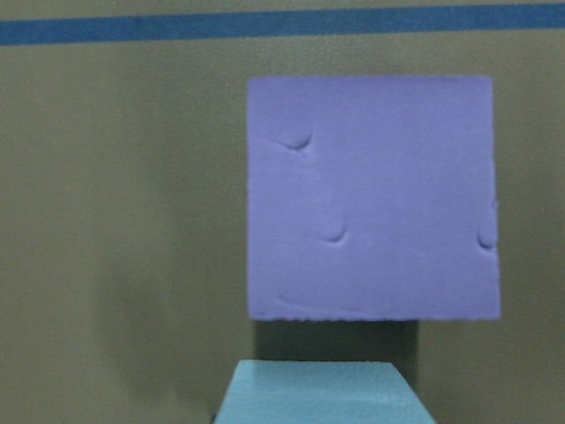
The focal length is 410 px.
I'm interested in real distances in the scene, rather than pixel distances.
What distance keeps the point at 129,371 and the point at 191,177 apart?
8.0cm

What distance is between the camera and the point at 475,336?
0.158m

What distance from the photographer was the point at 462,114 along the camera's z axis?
0.100 m

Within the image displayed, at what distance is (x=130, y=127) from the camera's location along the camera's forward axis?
0.535 ft

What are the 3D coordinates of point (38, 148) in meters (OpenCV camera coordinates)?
(-0.099, -0.025, 0.164)

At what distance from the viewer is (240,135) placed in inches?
6.38

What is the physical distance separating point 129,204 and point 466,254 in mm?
124

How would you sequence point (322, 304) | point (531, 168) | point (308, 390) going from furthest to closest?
point (531, 168), point (308, 390), point (322, 304)

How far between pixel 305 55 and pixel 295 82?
6.8 cm

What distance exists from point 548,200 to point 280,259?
4.76 inches

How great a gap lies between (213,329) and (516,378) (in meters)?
0.119

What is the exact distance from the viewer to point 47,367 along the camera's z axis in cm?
16.1

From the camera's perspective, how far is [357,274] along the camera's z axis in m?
0.099

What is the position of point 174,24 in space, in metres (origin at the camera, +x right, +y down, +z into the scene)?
(-0.044, -0.075, 0.164)

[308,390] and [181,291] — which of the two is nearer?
[308,390]

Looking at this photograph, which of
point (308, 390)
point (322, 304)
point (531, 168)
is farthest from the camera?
point (531, 168)

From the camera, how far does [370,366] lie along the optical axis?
150 mm

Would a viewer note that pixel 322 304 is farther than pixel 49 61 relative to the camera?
No

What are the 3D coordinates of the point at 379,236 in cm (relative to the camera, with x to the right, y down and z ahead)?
(2.3, 0.6, 9.9)

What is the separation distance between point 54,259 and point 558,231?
199 millimetres

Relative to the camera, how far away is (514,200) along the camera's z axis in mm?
159

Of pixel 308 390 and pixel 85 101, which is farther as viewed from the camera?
pixel 85 101

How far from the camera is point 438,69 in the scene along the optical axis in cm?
16.1
